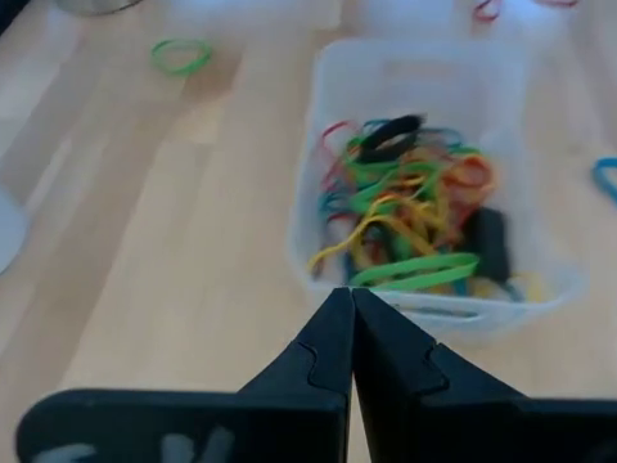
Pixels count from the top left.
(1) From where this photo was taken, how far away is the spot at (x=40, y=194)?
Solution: 335 millimeters
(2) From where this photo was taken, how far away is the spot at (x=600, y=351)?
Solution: 250 millimeters
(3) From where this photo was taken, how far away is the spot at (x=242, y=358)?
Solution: 256 millimeters
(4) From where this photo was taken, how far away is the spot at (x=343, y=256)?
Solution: 266 millimeters
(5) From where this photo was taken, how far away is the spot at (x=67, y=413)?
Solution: 35 millimeters
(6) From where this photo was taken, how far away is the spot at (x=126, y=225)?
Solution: 314 millimeters
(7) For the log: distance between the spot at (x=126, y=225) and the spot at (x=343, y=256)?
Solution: 169 millimeters
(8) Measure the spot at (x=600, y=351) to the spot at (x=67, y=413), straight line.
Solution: 296 millimeters
